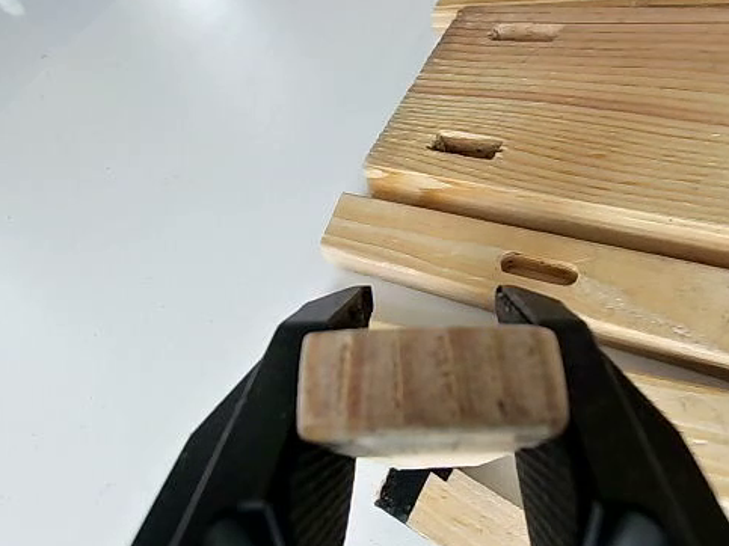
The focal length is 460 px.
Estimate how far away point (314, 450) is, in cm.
6.0
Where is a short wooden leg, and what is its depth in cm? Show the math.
Location: (433, 389)
Opposite edges: (297, 400), (566, 393)
Apparent size = sqrt((566 - 297)**2 + (400 - 393)**2) = 269 px
True size ~ 3.5 cm
Depth = focal length * true size / apparent size = 460 * 3.5 / 269 = 6.0 cm
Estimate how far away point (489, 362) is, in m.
0.061
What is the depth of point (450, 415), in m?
0.058
